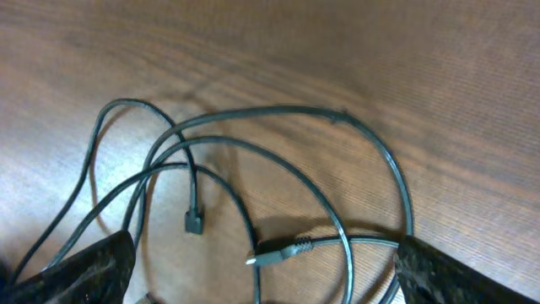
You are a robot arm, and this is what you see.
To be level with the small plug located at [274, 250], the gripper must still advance 8.3 cm.
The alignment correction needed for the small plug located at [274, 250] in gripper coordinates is 0.5 cm right and 8.2 cm down.
